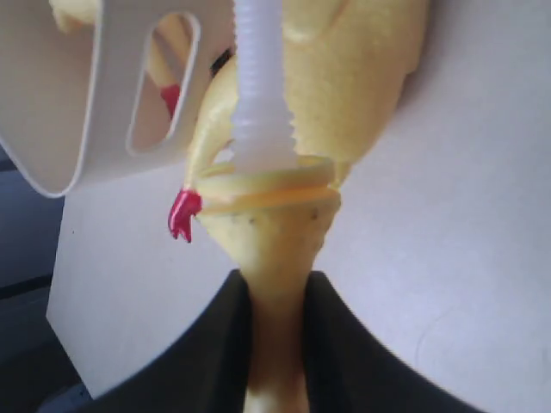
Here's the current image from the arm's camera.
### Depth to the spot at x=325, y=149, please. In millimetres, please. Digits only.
200

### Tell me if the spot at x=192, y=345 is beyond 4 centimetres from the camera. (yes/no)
yes

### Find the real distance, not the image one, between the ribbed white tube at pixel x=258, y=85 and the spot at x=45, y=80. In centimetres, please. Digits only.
27

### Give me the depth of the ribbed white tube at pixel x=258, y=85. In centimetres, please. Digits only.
10

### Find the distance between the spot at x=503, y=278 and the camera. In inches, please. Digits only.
9

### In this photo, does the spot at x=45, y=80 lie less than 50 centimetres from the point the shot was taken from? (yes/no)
yes

